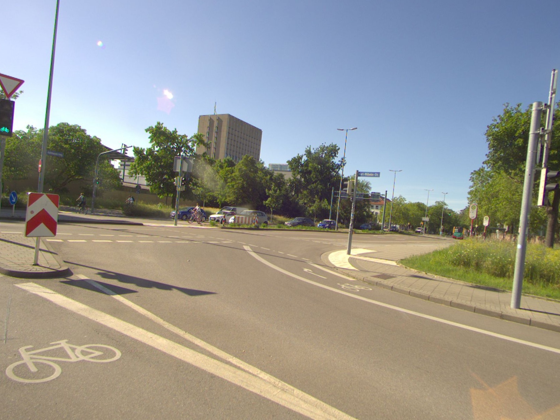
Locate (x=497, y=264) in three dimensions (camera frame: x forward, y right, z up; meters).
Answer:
(11.38, 7.26, -1.73)

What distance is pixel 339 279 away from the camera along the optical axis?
9.78m

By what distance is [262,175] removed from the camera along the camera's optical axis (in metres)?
76.4

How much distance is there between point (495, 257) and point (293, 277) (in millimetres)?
7456

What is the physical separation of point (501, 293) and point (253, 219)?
66.8ft

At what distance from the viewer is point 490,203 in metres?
58.5

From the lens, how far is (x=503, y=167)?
21.8 metres

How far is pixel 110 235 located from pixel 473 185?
65.3m

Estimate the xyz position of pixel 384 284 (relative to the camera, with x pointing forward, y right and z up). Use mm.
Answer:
(9325, 2848, -1965)

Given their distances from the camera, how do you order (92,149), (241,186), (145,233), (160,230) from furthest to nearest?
(241,186)
(92,149)
(160,230)
(145,233)

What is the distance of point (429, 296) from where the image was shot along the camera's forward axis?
27.5 feet

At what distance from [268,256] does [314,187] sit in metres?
67.5

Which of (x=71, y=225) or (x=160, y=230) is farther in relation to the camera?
(x=160, y=230)

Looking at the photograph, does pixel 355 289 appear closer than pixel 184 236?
Yes

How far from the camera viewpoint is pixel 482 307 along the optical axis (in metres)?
7.64

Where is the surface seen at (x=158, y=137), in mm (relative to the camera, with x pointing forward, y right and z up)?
(46412, -16202, 9310)

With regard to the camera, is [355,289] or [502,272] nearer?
[355,289]

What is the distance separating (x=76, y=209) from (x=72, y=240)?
27823 mm

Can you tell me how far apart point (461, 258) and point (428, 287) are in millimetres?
3659

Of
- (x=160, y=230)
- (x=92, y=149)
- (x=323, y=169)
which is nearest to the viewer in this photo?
(x=160, y=230)

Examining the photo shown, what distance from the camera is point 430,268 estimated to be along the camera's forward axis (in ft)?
39.2

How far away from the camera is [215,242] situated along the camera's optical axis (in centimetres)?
1413

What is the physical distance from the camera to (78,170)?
33497 mm
